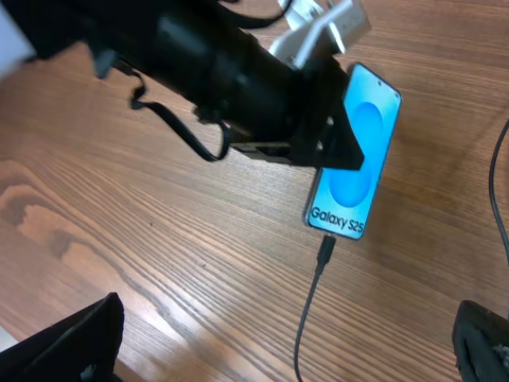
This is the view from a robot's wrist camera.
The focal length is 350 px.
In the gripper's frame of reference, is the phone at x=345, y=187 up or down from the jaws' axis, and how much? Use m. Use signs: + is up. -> -0.050
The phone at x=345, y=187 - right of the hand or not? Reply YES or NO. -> YES
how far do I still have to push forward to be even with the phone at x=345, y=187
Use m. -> 0.200
